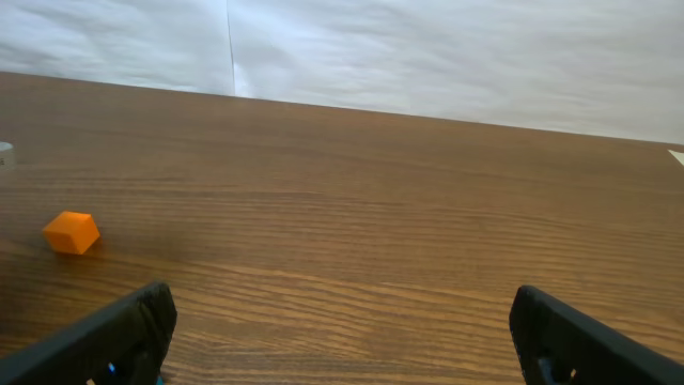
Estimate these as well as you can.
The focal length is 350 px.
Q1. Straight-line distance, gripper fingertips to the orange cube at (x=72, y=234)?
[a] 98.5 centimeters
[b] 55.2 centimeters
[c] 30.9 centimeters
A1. c

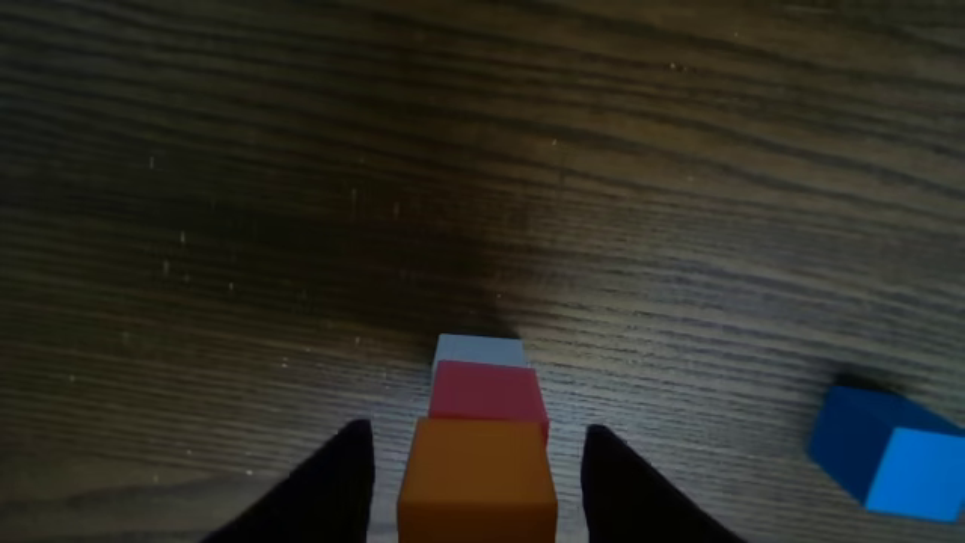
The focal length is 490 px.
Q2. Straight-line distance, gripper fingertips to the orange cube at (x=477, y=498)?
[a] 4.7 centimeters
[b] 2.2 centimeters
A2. b

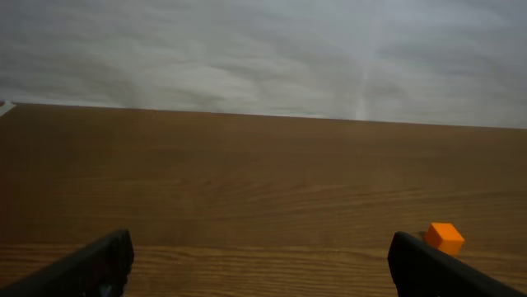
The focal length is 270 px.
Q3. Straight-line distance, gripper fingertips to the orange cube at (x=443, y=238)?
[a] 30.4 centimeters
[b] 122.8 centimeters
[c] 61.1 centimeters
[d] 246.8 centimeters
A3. a

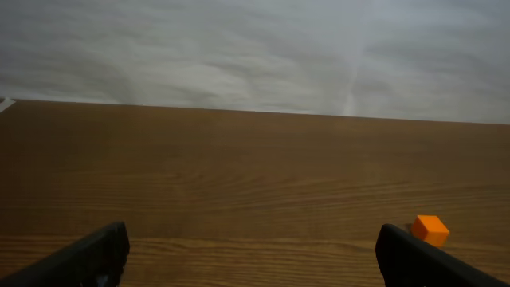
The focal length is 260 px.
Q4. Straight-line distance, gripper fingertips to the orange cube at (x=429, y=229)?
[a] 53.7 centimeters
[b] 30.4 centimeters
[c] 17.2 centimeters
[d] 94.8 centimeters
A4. b

